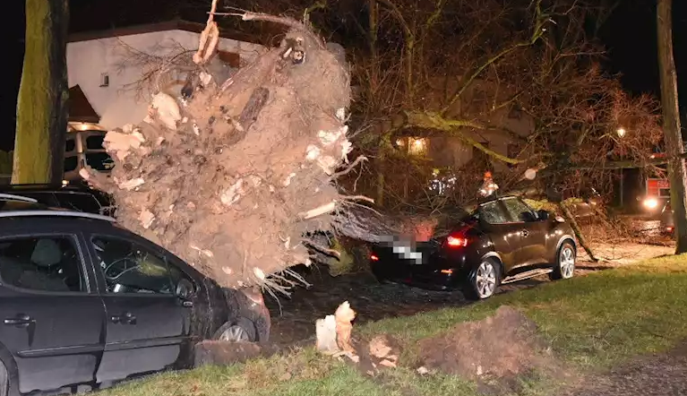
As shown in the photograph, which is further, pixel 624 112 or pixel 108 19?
pixel 108 19

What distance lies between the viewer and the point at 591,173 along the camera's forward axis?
61.5ft

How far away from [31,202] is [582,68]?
1942cm

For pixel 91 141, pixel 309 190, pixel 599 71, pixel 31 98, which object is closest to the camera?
pixel 309 190

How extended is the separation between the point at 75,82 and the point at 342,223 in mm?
22564

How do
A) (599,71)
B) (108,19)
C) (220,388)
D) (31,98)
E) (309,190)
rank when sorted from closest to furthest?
(220,388)
(309,190)
(31,98)
(599,71)
(108,19)

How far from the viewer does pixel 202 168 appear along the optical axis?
704 centimetres

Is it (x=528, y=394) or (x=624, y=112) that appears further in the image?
(x=624, y=112)

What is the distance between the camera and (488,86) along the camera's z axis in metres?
20.5

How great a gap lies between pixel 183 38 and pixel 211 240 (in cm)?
1942

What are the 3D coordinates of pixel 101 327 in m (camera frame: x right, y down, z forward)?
(-1.77, 0.94, 6.44)

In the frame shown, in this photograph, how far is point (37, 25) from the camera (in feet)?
40.5

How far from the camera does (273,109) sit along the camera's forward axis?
23.1ft

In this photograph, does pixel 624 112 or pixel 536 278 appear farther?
pixel 624 112

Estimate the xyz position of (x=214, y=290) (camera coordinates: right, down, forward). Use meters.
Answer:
(-1.08, 0.78, 7.41)

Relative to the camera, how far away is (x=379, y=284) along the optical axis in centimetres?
1448

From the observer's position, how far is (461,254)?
41.1 ft

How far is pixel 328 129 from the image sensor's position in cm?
732

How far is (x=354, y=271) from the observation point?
1517 centimetres

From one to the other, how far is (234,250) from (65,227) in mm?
1429

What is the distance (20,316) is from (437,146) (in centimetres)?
1470

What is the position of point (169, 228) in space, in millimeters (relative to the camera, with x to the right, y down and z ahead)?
(-1438, 247, 7272)

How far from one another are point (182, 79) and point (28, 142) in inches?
216
